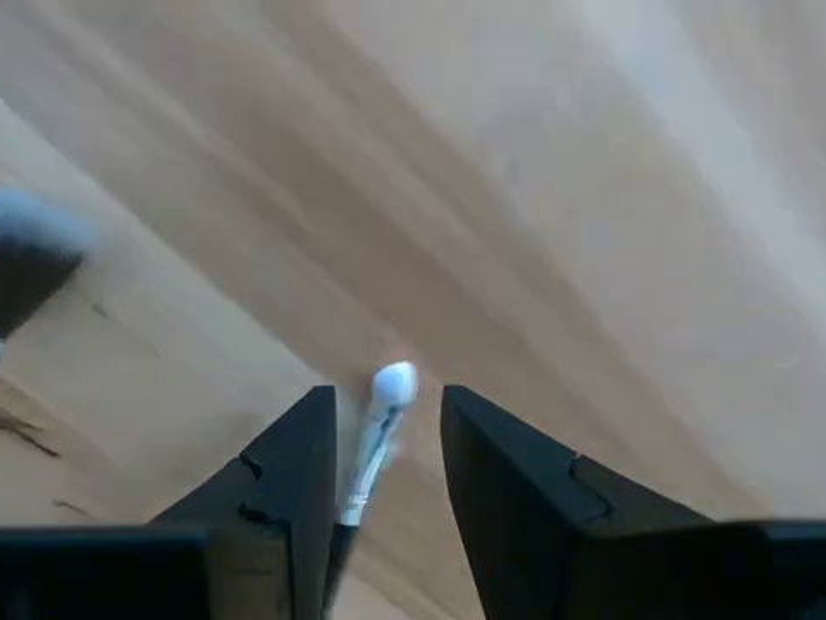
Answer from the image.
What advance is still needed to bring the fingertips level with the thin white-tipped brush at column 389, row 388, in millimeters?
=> The along-axis distance from the fingertips to the thin white-tipped brush at column 389, row 388 works out to 15 millimeters.
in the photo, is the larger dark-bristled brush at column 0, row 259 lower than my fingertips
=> No.
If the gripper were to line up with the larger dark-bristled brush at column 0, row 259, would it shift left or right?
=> To center on the larger dark-bristled brush at column 0, row 259, the arm must translate left.
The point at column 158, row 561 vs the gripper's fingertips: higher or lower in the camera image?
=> In the camera image, the point at column 158, row 561 appears lower than the gripper's fingertips.
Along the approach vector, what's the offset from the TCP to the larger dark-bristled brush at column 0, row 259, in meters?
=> The larger dark-bristled brush at column 0, row 259 lies ahead of the gripper tips, along the gripper axis, by 0.006 meters.
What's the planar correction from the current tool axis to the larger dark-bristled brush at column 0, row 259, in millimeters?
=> The sideways and vertical offset from the gripper's axis to the larger dark-bristled brush at column 0, row 259 is 75 millimeters to the left and 28 millimeters up.
